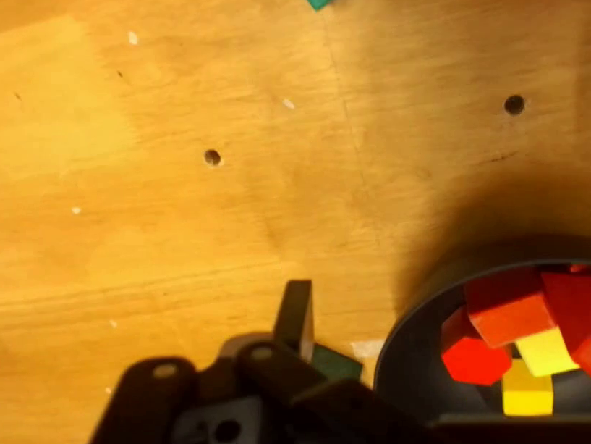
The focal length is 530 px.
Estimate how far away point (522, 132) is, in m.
0.26
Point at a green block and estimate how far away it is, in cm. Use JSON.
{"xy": [336, 365], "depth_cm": 34.3}
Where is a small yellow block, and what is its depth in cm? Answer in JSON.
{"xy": [525, 388], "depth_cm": 30.6}
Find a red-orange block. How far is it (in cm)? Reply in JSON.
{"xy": [477, 363], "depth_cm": 28.2}
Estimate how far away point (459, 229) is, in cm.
28.9
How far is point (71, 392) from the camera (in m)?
0.42
